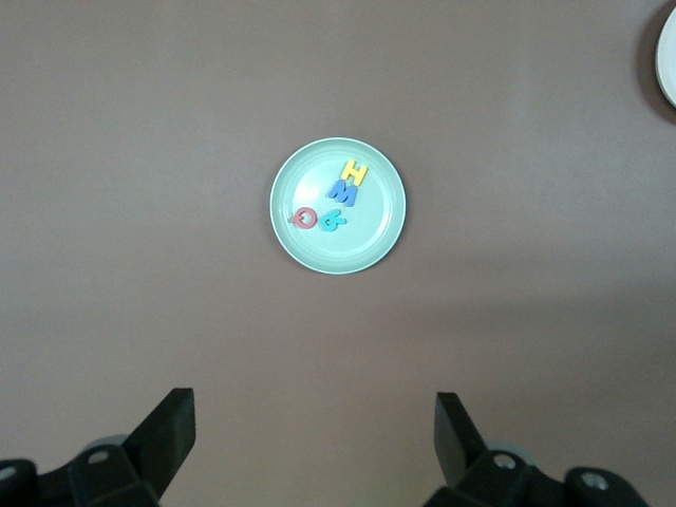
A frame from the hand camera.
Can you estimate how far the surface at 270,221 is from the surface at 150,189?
19.3 cm.
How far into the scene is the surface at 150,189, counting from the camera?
63.0 cm.
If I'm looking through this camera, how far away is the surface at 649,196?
61.7 cm.
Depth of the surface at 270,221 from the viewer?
63.4 cm.
